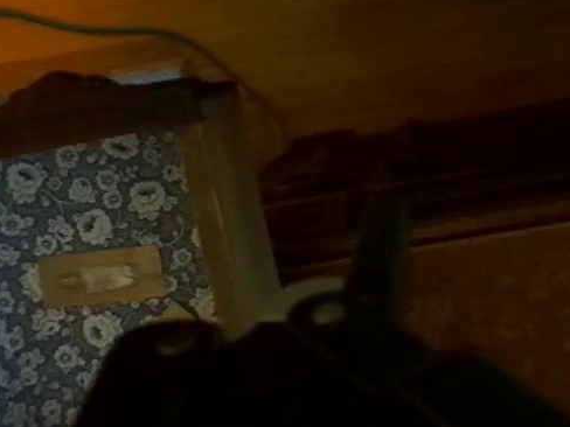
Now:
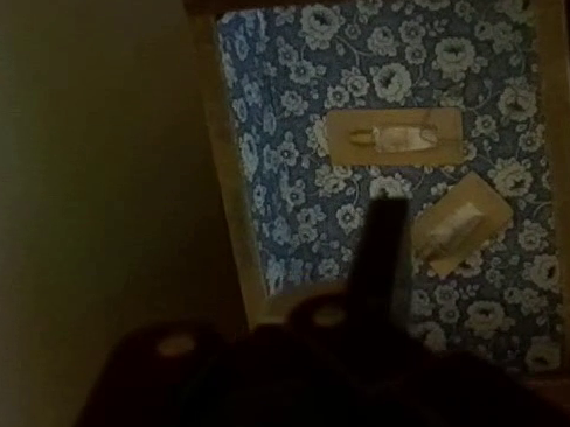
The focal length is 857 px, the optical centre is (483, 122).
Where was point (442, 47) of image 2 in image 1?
[135, 191]
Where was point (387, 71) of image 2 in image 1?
[88, 217]
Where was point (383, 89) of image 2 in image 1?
[87, 233]
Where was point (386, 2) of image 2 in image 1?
[81, 156]
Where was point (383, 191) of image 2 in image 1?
[95, 330]
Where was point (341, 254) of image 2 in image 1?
[62, 392]
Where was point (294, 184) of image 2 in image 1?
[13, 331]
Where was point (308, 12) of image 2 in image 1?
[14, 170]
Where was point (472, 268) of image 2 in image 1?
hidden
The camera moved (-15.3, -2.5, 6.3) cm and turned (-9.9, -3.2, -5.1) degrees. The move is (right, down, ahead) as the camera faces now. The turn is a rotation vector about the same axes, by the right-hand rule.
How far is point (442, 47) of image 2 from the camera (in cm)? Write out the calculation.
Same point in image 1: (135, 191)
Lens distortion: small
With the camera's turn undone = (135, 191) rotated by (9.9, 3.2, 5.1) degrees = (190, 14)
Parallax in x = 190 − 442 = -252 px
Pixels from centre = 190 − 483 = -293 px
Depth = (focal length × move right − pixels from centre × move ahead) ÷ parallax = (857 × (-15.3) − (-293) × 6.3) ÷ (-252) = (-13112.1 − (-1845.9)) ÷ (-252) = -11266.2 ÷ (-252) = 44.7 cm
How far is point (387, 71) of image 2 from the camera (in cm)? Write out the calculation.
Same point in image 1: (88, 217)
Lens distortion: small
With the camera's turn undone = (88, 217) rotated by (9.9, 3.2, 5.1) degrees = (145, 36)
Parallax in x = 145 − 387 = -242 px
Pixels from centre = 145 − 483 = -338 px
Depth = (focal length × move right − pixels from centre × move ahead) ÷ parallax = (857 × (-15.3) − (-338) × 6.3) ÷ (-242) = (-13112.1 − (-2129.4)) ÷ (-242) = -10982.7 ÷ (-242) = 45.4 cm
